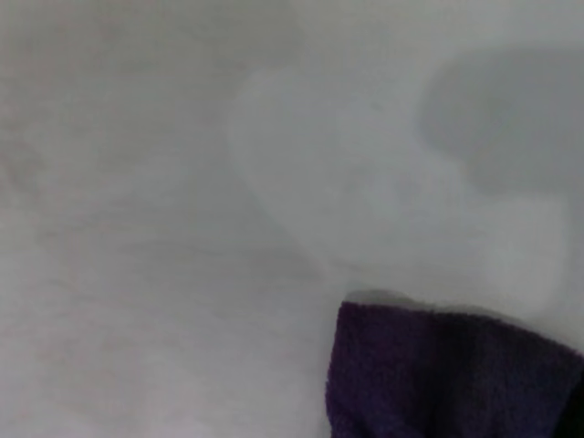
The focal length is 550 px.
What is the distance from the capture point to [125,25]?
220mm

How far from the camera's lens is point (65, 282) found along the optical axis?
0.216 m

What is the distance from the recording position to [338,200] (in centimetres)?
21.6

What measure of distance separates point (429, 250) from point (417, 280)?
0.041ft

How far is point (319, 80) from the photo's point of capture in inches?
8.54

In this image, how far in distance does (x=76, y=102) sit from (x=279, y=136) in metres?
0.081

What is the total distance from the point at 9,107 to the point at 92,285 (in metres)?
0.077

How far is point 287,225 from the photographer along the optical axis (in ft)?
0.711

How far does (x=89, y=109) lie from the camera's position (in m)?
0.220

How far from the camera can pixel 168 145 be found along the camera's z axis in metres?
0.218

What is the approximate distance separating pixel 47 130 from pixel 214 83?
68 millimetres

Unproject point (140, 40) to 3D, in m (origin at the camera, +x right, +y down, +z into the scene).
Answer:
(-0.062, -0.071, 0.220)

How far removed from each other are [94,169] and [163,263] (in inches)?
1.81

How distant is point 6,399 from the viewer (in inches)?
8.40

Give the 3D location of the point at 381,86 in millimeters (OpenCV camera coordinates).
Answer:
(33, -52, 216)

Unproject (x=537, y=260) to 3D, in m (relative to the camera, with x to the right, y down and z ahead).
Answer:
(0.092, 0.015, 0.214)

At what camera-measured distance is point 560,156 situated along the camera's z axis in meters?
0.214

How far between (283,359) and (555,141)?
13.4 centimetres
